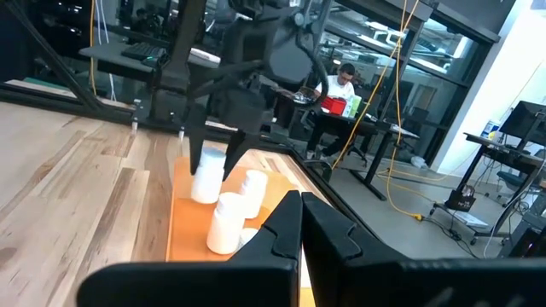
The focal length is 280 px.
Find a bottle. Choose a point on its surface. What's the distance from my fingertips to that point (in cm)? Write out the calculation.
Where the fingertips would meet: pixel (305, 201), depth ≈ 10.9 cm
Bottle: pixel (207, 178), depth ≈ 39.0 cm
Forward = object depth − fingertip depth = 39.0 − 10.9 = 28.1 cm
Right of the fingertips ≈ -11.0 cm
Down from the fingertips ≈ 1.6 cm
Straight-line distance = √(forward² + right² + down²) = √(28.1² + (-11.0)² + 1.6²) = 30.2 cm
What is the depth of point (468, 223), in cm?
294.2
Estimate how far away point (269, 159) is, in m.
0.735
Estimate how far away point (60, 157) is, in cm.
44.4
